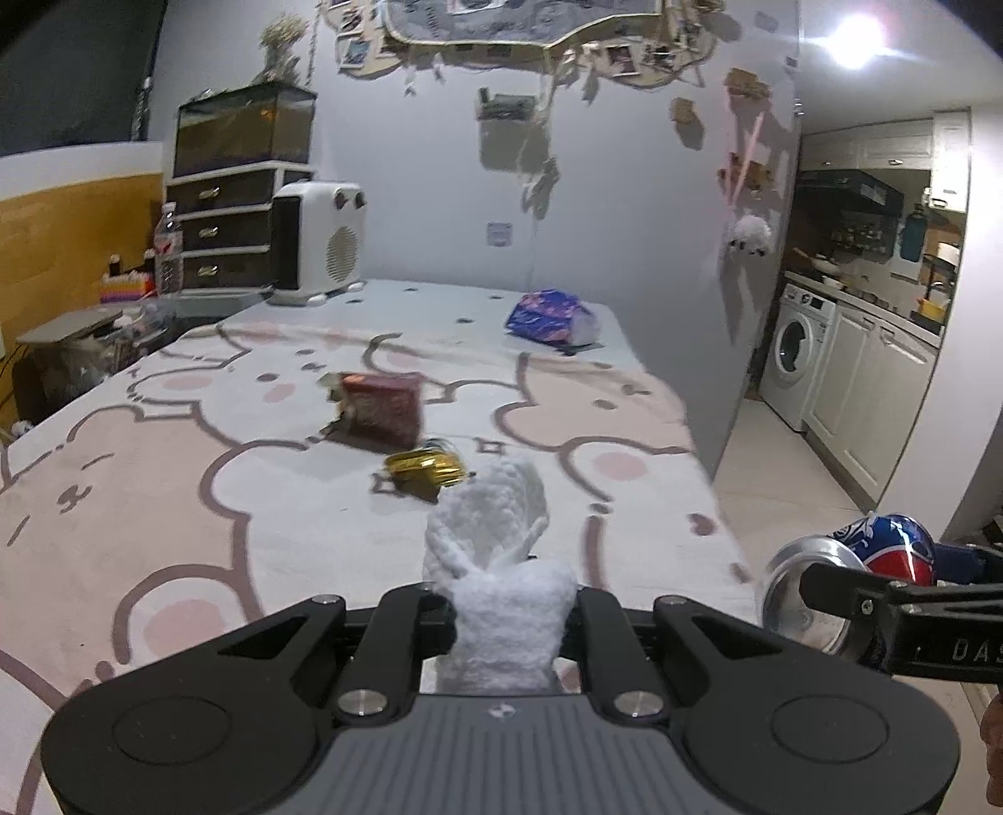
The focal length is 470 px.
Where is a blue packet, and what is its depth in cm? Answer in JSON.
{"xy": [548, 315], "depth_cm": 66.3}
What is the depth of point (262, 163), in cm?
73.7
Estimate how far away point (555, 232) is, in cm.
97.1
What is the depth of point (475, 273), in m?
1.04
